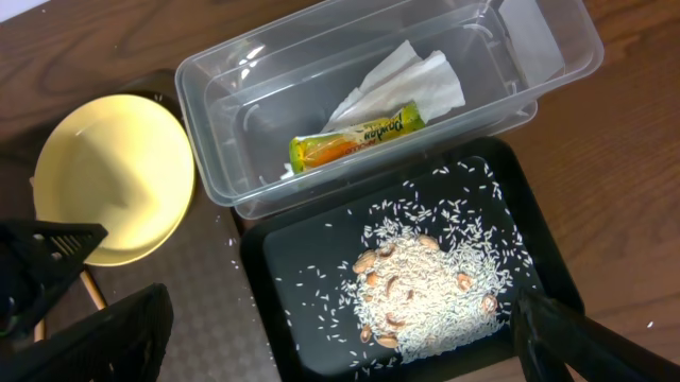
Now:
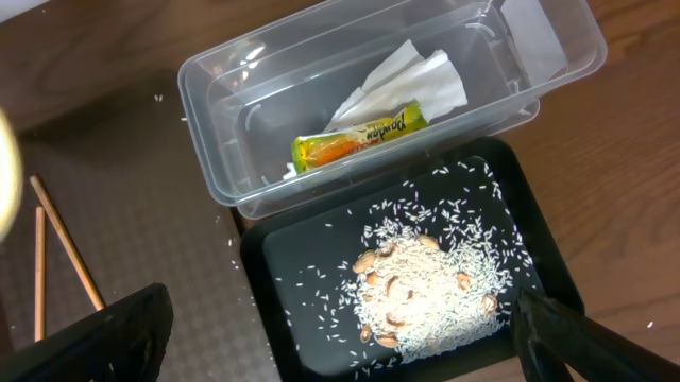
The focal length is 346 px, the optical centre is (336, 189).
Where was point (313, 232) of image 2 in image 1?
[313, 233]
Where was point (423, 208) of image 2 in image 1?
[423, 208]
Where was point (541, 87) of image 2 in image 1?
[538, 88]
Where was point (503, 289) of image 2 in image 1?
[503, 289]
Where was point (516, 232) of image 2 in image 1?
[516, 232]
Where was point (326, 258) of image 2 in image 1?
[326, 258]
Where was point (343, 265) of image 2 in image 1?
[343, 265]
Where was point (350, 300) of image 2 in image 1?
[350, 300]
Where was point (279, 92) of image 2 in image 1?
[278, 92]
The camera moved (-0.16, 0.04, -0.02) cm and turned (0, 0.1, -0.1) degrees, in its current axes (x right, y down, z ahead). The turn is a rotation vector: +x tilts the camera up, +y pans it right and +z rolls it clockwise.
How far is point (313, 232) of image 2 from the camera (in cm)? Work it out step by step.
Same point in image 1: (313, 233)
Lens distortion: small
Corrected for the turn = (313, 233) rotated by (0, -0.1, 0.1) degrees = (312, 233)
Parallax in x = 312 - 313 = -1 px, too small to triangulate
Depth by eye ~ 35.5 cm
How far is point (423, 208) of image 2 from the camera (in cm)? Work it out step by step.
Same point in image 1: (423, 208)
Lens distortion: small
Corrected for the turn = (423, 208) rotated by (0, -0.1, 0.1) degrees = (422, 208)
Parallax in x = 422 - 423 = -1 px, too small to triangulate
Depth by eye ~ 34.7 cm
